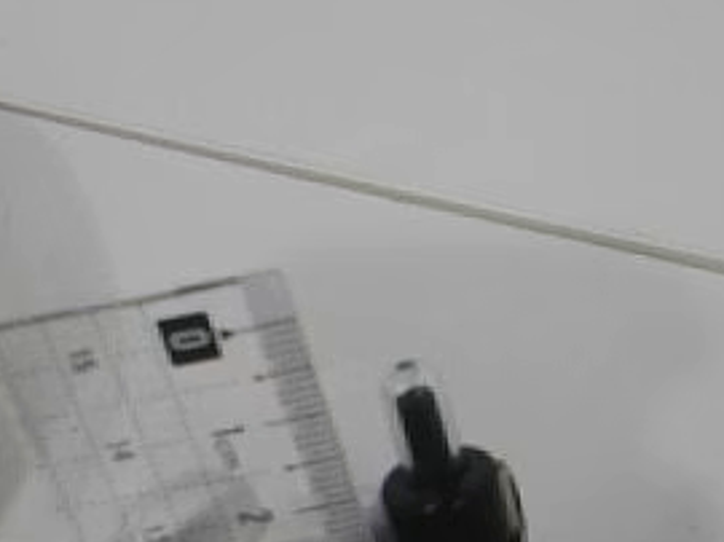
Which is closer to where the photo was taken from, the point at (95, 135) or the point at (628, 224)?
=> point at (628, 224)
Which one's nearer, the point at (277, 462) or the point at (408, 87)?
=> point at (277, 462)
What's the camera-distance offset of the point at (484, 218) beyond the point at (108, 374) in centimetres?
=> 17.2
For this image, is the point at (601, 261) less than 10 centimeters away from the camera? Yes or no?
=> No.
